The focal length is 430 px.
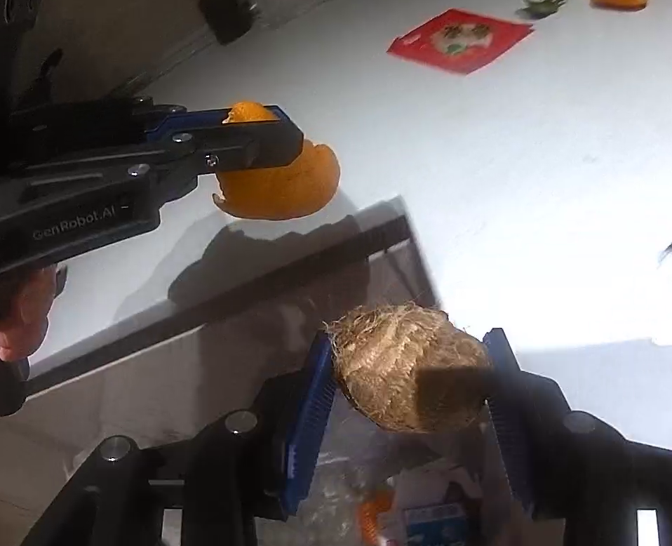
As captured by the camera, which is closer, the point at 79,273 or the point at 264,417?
the point at 264,417

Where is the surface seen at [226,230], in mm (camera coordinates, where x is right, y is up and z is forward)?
(-85, 31, 327)

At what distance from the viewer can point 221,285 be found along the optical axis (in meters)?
0.29

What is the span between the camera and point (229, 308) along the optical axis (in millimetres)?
342

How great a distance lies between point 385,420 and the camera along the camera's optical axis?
0.10 meters

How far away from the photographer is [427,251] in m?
0.23

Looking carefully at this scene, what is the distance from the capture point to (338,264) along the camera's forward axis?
31.3 cm

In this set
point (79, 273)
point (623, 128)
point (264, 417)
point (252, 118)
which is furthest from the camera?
point (79, 273)

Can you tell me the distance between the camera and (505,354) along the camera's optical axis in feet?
0.33

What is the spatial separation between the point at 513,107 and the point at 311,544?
44.3 cm

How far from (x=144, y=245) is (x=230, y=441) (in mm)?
341

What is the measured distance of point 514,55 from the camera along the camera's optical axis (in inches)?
11.85

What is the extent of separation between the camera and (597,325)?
0.550 ft

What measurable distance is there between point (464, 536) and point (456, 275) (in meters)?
0.40

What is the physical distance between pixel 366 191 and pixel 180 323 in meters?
0.20

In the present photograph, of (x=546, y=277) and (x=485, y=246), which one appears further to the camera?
(x=485, y=246)

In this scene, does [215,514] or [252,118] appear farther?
[252,118]

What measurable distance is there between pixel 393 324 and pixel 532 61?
289mm

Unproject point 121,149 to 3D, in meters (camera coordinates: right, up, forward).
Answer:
(-0.074, 0.039, 0.128)

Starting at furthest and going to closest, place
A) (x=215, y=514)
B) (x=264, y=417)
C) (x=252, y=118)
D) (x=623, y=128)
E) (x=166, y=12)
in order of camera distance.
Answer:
1. (x=166, y=12)
2. (x=623, y=128)
3. (x=252, y=118)
4. (x=264, y=417)
5. (x=215, y=514)

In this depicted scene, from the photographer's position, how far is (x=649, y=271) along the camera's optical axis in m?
0.17

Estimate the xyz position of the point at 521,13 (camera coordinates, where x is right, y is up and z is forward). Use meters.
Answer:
(0.173, 0.251, 0.335)

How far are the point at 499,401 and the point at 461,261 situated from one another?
0.449ft
